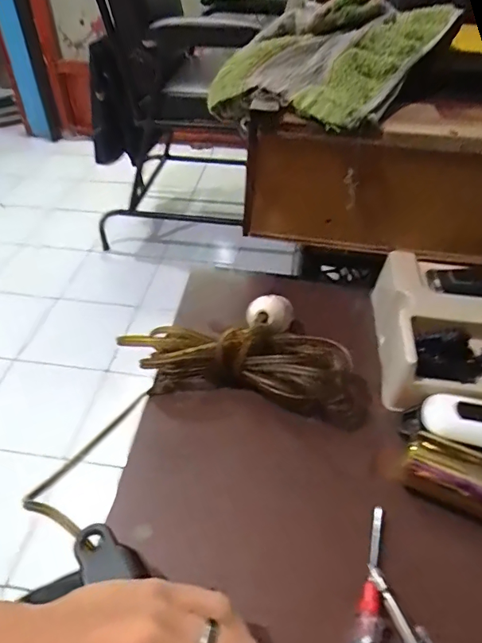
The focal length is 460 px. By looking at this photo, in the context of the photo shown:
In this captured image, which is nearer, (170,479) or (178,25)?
(170,479)

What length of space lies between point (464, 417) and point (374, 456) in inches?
2.64

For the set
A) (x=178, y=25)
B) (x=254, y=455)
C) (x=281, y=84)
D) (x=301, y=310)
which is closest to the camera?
(x=254, y=455)

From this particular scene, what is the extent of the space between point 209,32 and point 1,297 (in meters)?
1.248

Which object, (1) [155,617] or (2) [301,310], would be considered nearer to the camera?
(1) [155,617]

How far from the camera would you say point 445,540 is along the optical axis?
11.47 inches

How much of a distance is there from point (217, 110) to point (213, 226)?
1.549 m

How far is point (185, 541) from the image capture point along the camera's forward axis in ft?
0.949

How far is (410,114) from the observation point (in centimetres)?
38.0

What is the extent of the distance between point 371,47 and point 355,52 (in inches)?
0.62

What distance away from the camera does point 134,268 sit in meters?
1.981

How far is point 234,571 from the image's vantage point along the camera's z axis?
283 millimetres

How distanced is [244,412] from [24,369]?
1298 mm

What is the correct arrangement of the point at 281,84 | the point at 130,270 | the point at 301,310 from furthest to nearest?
the point at 130,270 > the point at 301,310 > the point at 281,84

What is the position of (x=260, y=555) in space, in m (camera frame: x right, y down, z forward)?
(0.012, 0.148, 0.291)

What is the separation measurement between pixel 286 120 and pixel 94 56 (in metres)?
1.263

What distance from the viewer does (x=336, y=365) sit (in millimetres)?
324

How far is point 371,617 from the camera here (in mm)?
246

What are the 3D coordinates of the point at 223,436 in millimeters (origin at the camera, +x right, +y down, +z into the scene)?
(-13, 86, 341)

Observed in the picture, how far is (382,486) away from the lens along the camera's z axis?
0.315 m

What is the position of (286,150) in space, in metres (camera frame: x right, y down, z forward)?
(0.037, -0.139, 0.366)

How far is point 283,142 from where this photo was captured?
0.359 meters

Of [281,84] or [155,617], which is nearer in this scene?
[155,617]
